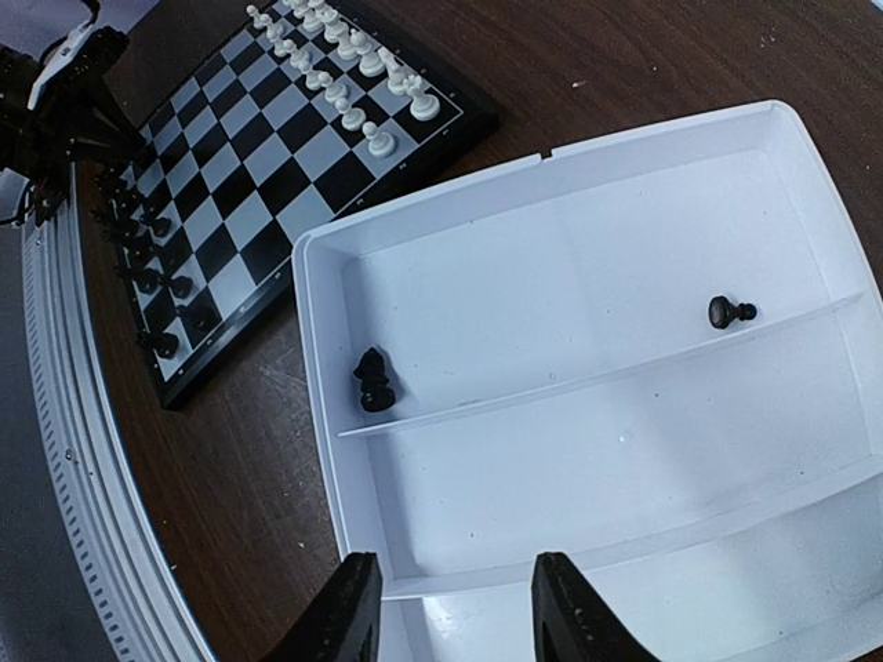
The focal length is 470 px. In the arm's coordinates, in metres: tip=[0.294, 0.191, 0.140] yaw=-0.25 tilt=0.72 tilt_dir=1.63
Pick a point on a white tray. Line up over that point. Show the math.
White tray: at (577, 417)
Where the gripper would land: (522, 508)
Gap right in the image ~ 0.027 m
Gap up in the image ~ 0.043 m
Image right, in the arm's axes = (cos(yaw), sin(yaw)) = (cos(-0.25), sin(-0.25)) = (0.969, -0.247)
Image up, in the arm's axes = (-sin(yaw), cos(yaw)) = (0.247, 0.969)
Move = gap right * image right + gap up * image up = 0.027 * (0.969, -0.247) + 0.043 * (0.247, 0.969) = (0.037, 0.035) m
Goal = tip + move = (0.294, 0.191) + (0.037, 0.035) = (0.331, 0.226) m
Distance to move = sqrt(0.037**2 + 0.035**2) = 0.051 m
Lined up before the move (within 0.02 m)? 0.051 >= 0.02, so no
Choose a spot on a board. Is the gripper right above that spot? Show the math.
Board: at (255, 166)
Where the gripper would land: (522, 508)
Gap right in the image ~ -0.165 m
Gap up in the image ~ 0.212 m
Image right, in the arm's axes = (cos(yaw), sin(yaw)) = (cos(-0.25), sin(-0.25)) = (0.969, -0.247)
Image up, in the arm's axes = (-sin(yaw), cos(yaw)) = (0.247, 0.969)
Move = gap right * image right + gap up * image up = -0.165 * (0.969, -0.247) + 0.212 * (0.247, 0.969) = (-0.108, 0.246) m
Goal = tip + move = (0.294, 0.191) + (-0.108, 0.246) = (0.186, 0.437) m
Distance to move = sqrt((-0.108)**2 + 0.246**2) = 0.269 m
Lined up (within 0.02 m)? 0.269 >= 0.02, so no
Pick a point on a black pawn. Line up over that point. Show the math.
Black pawn: at (163, 344)
Where the gripper would land: (522, 508)
Gap right in the image ~ -0.228 m
Gap up in the image ~ 0.092 m
Image right, in the arm's axes = (cos(yaw), sin(yaw)) = (cos(-0.25), sin(-0.25)) = (0.969, -0.247)
Image up, in the arm's axes = (-sin(yaw), cos(yaw)) = (0.247, 0.969)
Move = gap right * image right + gap up * image up = -0.228 * (0.969, -0.247) + 0.092 * (0.247, 0.969) = (-0.198, 0.145) m
Goal = tip + move = (0.294, 0.191) + (-0.198, 0.145) = (0.096, 0.336) m
Distance to move = sqrt((-0.198)**2 + 0.145**2) = 0.245 m
Lined up before the move (within 0.02 m)? 0.245 >= 0.02, so no
